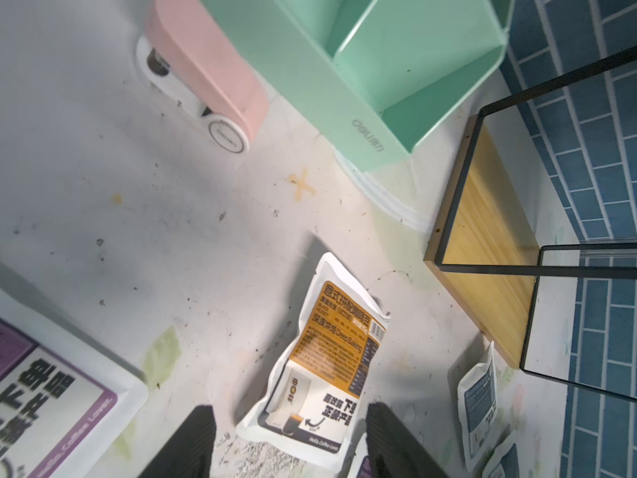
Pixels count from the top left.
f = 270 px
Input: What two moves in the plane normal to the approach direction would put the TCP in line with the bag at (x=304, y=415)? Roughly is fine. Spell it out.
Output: right: one centimetre / down: eight centimetres
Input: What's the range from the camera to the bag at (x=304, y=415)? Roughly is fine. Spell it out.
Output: seventeen centimetres
